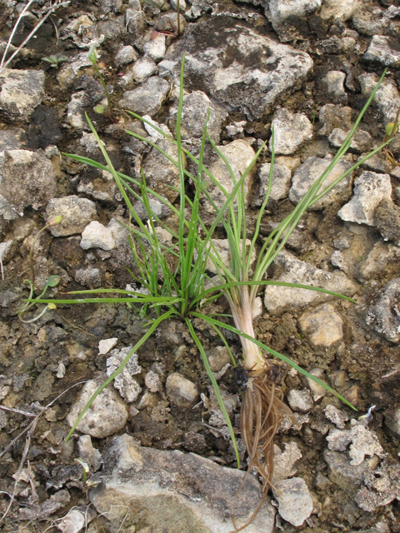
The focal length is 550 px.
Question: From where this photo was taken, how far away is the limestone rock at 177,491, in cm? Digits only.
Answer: 23.7

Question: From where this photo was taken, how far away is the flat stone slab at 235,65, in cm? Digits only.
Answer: 33.4

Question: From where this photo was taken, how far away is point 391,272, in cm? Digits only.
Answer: 28.4

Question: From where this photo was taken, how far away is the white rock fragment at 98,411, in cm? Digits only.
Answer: 25.3

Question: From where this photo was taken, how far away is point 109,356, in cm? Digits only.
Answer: 26.7

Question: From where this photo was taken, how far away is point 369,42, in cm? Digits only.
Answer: 34.6

